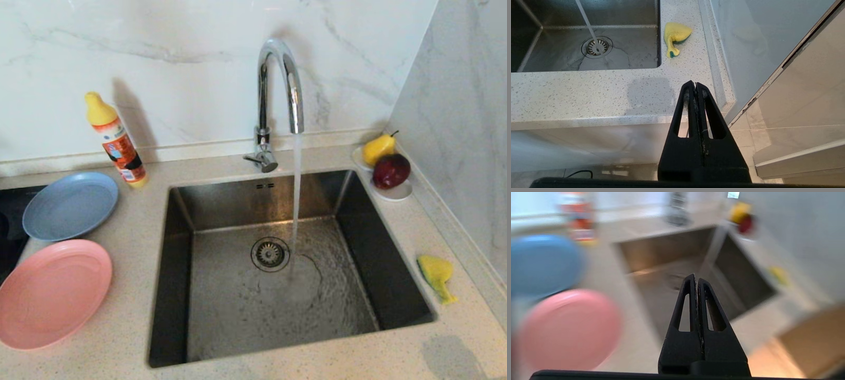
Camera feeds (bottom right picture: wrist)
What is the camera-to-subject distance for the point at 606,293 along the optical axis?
0.479 meters

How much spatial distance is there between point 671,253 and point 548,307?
0.522 metres

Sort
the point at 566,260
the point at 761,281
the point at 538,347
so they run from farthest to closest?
the point at 761,281, the point at 566,260, the point at 538,347

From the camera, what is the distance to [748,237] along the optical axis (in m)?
0.758

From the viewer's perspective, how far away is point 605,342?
15.96 inches

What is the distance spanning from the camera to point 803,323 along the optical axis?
0.620 m

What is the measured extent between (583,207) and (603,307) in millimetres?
273

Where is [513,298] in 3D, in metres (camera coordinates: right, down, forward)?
(-0.405, 0.024, 0.409)

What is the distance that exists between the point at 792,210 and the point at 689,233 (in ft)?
1.334

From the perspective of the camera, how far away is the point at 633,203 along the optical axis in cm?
60.1

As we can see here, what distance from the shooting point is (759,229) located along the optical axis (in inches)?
30.80

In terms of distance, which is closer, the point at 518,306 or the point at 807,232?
the point at 518,306

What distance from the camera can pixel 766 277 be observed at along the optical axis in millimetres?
700

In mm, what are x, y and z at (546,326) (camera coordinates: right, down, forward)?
(-312, 87, 393)

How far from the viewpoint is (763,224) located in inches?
30.20

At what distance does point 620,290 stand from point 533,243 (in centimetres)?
29.6

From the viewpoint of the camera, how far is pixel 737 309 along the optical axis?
2.651ft

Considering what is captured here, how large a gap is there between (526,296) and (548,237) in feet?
0.640

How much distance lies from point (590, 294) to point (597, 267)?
107 mm

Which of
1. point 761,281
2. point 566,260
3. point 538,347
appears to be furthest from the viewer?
point 761,281

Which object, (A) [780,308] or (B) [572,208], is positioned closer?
(B) [572,208]

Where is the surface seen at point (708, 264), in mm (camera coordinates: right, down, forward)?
(163, -136, 942)
